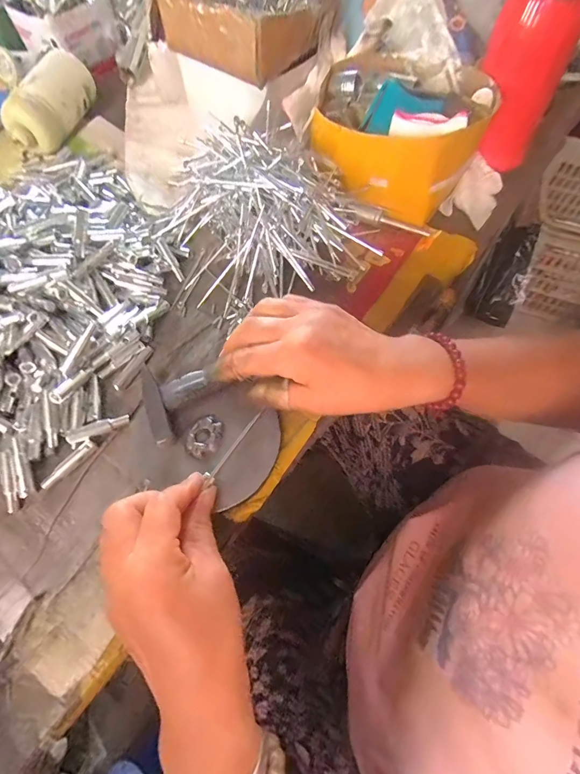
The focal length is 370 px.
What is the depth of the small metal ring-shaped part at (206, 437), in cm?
31.3
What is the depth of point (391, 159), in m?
0.368
